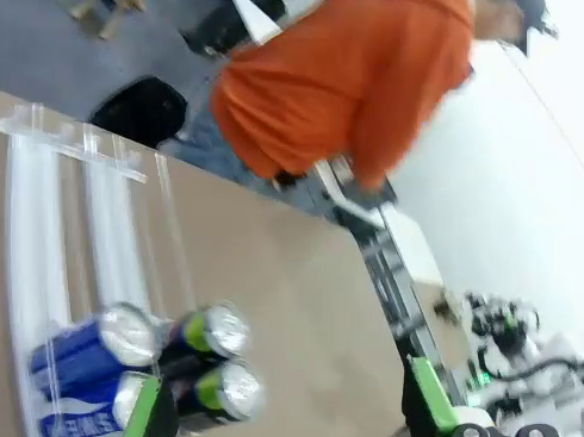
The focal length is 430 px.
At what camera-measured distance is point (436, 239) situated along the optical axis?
13.852 ft

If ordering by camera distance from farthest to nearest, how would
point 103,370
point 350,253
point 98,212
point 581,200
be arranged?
1. point 581,200
2. point 350,253
3. point 98,212
4. point 103,370

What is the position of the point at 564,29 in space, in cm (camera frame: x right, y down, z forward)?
(275.6, -193.8, 347.1)

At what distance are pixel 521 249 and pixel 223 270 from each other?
12.568ft

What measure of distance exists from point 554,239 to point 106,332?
420.6 cm

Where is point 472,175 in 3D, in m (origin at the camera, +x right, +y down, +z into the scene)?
(1.829, -0.448, 4.125)

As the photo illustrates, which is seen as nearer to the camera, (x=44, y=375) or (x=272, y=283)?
(x=44, y=375)

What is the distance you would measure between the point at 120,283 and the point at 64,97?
4.699 feet

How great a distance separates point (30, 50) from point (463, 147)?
3.948 m

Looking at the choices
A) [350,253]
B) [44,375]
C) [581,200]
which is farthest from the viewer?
[581,200]

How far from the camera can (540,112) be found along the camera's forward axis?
12.494 ft

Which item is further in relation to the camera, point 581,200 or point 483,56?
point 483,56

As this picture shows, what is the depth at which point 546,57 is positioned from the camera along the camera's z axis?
371.0cm

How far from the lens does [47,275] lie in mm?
399

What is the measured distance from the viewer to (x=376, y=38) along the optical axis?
825 millimetres

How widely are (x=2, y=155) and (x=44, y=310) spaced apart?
0.620 ft

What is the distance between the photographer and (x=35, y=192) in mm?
432

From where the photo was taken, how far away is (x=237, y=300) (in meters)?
0.683

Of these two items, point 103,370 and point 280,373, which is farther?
point 280,373

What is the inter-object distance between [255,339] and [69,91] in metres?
1.485

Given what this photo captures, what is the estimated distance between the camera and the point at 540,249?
3632mm

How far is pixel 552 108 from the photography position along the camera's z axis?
3.746m

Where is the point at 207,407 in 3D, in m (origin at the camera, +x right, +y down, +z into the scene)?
(-0.073, 0.166, 0.350)
